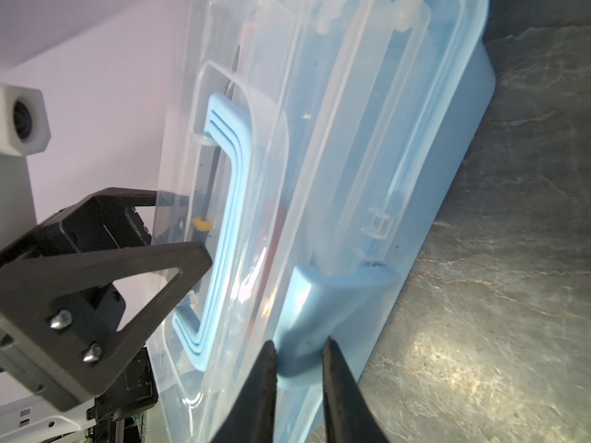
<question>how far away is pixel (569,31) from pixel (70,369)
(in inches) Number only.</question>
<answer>10.1</answer>
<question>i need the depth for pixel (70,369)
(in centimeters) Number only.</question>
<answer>9.9</answer>
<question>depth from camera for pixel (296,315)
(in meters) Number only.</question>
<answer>0.084</answer>
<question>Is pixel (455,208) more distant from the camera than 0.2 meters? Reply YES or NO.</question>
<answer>NO</answer>
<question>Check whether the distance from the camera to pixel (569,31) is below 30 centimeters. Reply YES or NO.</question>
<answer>YES</answer>
